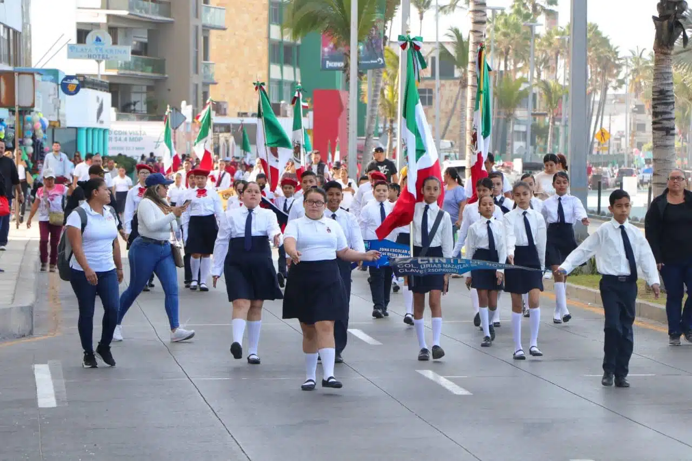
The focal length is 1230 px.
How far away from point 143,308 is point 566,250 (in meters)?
5.45

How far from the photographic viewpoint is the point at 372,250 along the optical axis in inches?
428

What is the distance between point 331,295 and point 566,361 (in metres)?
2.87

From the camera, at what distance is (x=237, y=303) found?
1158 cm

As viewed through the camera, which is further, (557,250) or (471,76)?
(471,76)

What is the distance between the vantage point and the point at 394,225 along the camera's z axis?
39.5ft

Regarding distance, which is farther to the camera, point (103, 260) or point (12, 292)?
point (12, 292)

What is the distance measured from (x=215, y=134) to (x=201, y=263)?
46.3 meters

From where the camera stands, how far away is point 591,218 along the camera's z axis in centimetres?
3556

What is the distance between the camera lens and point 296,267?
10.2 meters

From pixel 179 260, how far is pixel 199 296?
4.66 metres

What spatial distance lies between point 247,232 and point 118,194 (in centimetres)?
1852

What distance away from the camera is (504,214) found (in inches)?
505

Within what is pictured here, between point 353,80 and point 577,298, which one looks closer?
point 577,298

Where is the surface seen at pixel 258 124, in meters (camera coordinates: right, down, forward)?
(-1.40, -1.71, 19.77)

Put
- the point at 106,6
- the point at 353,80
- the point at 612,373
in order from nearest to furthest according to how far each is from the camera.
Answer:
1. the point at 612,373
2. the point at 353,80
3. the point at 106,6

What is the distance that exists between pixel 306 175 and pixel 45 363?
5.51 m

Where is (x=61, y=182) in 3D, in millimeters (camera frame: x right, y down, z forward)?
(-4625, -775, 20047)

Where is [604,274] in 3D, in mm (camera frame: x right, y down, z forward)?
(2221, 377, 10594)

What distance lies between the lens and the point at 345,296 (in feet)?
34.7

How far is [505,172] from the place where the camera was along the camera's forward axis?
51.9 m

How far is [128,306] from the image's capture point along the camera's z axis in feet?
42.5

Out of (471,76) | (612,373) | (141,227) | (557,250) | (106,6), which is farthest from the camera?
(106,6)
